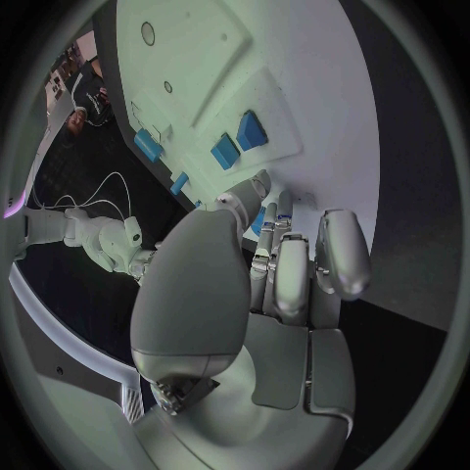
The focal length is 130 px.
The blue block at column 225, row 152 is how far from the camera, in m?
0.108
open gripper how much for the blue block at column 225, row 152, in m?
0.019
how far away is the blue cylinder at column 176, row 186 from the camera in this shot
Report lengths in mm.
223
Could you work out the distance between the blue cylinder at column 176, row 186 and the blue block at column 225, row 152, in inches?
6.0
